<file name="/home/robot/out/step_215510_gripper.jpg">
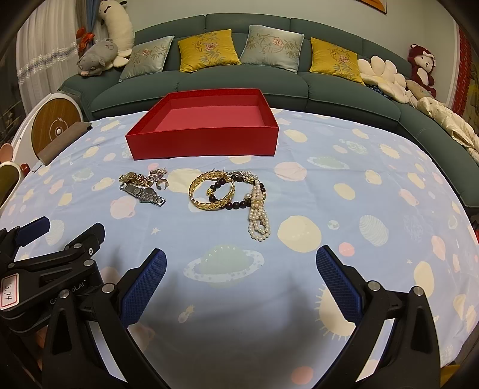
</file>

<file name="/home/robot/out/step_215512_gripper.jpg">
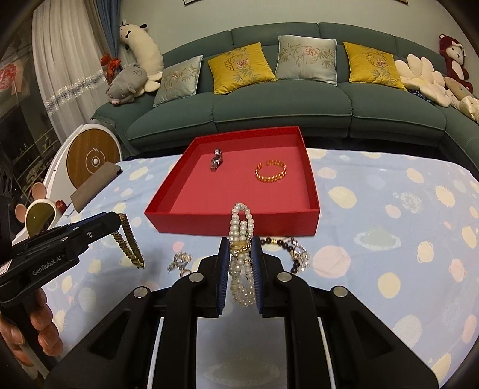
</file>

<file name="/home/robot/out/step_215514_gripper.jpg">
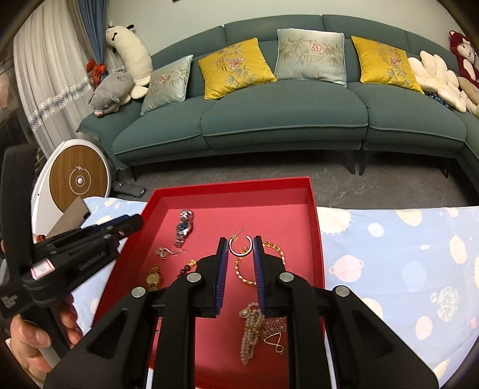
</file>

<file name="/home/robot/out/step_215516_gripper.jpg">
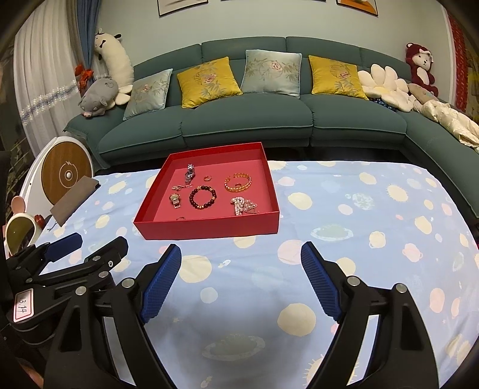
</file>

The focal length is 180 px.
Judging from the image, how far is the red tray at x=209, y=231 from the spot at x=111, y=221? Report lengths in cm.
Roughly 26.2 cm in a straight line.
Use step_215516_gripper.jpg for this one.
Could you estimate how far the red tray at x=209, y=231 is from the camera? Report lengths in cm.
Approximately 27.9 cm.
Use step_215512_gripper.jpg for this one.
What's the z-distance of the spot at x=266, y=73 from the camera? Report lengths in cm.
Maybe 100.4 cm.
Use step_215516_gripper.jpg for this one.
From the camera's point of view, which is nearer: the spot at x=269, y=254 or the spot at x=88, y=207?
The spot at x=269, y=254 is the nearer one.
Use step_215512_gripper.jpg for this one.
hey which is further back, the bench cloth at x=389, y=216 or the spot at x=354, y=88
My answer is the spot at x=354, y=88.
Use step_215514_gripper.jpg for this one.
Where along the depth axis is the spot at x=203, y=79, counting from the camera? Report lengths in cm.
Approximately 103.5 cm.
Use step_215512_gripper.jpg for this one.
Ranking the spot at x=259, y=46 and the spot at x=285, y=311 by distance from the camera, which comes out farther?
the spot at x=259, y=46
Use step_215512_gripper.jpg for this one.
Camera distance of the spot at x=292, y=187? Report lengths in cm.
I'd say 29.6 cm.
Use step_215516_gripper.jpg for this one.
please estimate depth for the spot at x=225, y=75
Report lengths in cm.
That's 111.0 cm.
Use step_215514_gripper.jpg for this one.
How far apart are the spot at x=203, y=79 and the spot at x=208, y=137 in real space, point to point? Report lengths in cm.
It's about 58.3 cm.
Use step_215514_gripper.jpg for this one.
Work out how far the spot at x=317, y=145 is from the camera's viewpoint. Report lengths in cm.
About 69.1 cm from the camera.
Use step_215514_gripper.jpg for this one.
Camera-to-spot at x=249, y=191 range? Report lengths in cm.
Roughly 25.3 cm from the viewpoint.
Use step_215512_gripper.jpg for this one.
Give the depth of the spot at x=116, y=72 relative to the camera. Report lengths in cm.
Maybe 116.2 cm.
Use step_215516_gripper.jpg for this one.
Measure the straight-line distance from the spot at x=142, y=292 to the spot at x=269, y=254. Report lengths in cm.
Around 21.8 cm, point to point.
